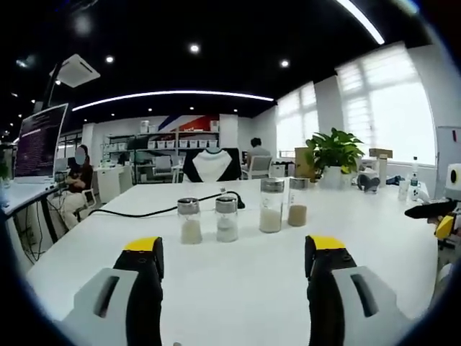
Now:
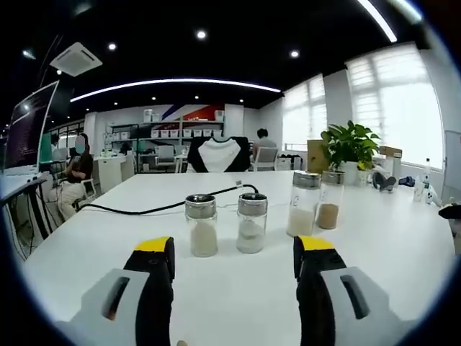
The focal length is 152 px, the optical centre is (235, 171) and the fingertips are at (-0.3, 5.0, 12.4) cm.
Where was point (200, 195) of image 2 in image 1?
[191, 198]
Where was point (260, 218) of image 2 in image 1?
[232, 215]
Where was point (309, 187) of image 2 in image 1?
[273, 191]
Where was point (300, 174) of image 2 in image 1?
[267, 181]
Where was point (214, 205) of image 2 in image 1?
[197, 205]
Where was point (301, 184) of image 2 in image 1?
[266, 190]
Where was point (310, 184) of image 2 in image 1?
[274, 189]
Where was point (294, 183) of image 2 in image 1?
[262, 189]
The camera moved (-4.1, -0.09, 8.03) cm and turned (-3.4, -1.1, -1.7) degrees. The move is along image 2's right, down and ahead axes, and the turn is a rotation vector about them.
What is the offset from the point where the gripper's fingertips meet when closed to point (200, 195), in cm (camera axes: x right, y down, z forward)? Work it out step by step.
Same point in image 1: (191, 198)
Lens distortion: small
With the camera's turn undone = (191, 198) rotated by (3.4, 1.1, 1.7) degrees = (194, 187)
Disparity in y = 187 − 195 = -8 px, too small to triangulate
Depth by eye ≈ 22.0 cm
Right of the camera = (x − centre x) × depth / focal length = (200 − 235) × 22.0 / 152 = -5.1 cm
Down from the camera = (y − centre y) × depth / focal length = (195 − 171) × 22.0 / 152 = 3.5 cm
Offset = (right, down, depth) − fingertips = (-5.1, 3.5, 22.0) − (-0.3, 5.0, 12.4) = (-4.8, -1.5, 9.6) cm
Between the fingers? no
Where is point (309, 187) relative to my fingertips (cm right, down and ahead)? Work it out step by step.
Same point in image 1: (273, 191)
Lens distortion: too large to triangulate
Depth by eye ≈ 23.7 cm
Right of the camera ≈ 12.6 cm
Down from the camera ≈ 2.6 cm
Offset = (right, down, depth) − fingertips = (12.6, 2.6, 23.7) − (-0.3, 5.0, 12.4) = (12.9, -2.4, 11.3) cm
Between the fingers? no
